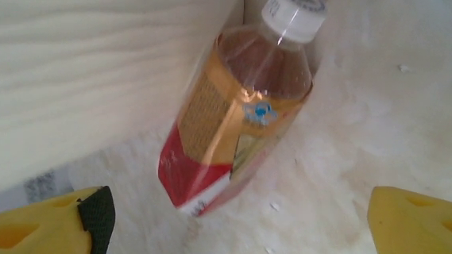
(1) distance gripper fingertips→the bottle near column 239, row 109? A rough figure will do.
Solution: about 0.08 meters
